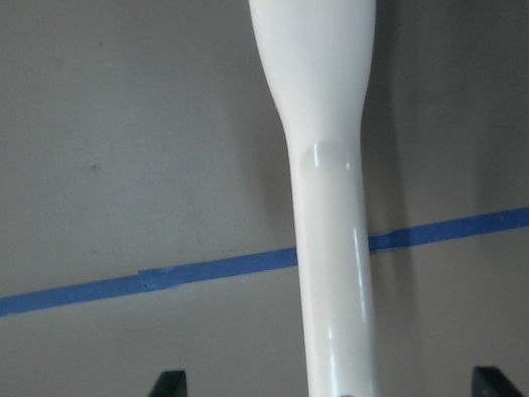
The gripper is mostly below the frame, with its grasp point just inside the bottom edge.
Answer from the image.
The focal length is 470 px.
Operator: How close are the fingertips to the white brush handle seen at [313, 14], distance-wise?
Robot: 0.118 m
